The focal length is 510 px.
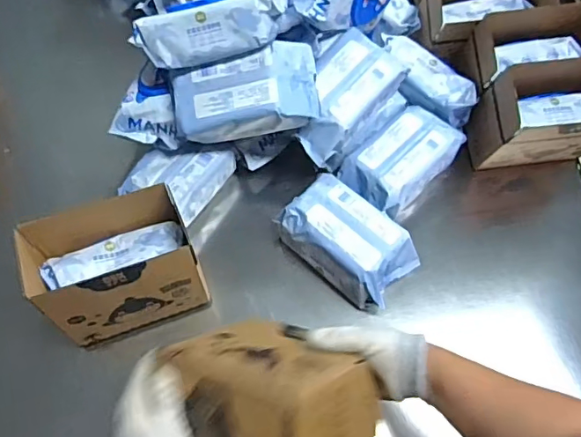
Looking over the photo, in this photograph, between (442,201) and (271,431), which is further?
(442,201)

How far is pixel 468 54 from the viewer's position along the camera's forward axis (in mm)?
823

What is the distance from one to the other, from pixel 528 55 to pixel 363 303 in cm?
47.1

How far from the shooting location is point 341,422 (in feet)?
1.676

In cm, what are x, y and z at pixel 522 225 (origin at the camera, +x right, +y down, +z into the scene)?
(36.7, 1.0, 80.6)

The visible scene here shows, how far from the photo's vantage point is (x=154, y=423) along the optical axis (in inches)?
19.72

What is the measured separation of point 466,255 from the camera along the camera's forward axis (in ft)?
2.546

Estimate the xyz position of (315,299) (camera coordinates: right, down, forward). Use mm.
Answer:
(37, 119, 747)

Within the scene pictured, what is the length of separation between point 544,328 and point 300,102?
0.457 m

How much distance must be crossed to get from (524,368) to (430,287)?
161 millimetres

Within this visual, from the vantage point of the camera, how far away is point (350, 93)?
28.34 inches

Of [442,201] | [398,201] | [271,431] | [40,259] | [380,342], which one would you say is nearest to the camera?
[271,431]

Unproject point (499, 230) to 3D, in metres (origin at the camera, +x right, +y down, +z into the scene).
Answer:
(0.330, 0.019, 0.804)

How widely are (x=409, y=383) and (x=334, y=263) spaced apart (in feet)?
0.708

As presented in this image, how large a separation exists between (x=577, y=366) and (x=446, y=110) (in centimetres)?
40.4

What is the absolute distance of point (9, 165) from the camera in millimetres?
819

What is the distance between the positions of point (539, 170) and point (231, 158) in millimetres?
515

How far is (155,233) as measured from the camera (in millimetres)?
664

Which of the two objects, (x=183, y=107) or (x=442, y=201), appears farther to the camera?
(x=442, y=201)

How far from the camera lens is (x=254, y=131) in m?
0.722

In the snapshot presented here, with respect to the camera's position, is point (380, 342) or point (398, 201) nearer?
point (380, 342)

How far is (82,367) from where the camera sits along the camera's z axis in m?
0.701

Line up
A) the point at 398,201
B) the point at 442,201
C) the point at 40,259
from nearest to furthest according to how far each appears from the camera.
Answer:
the point at 40,259, the point at 398,201, the point at 442,201
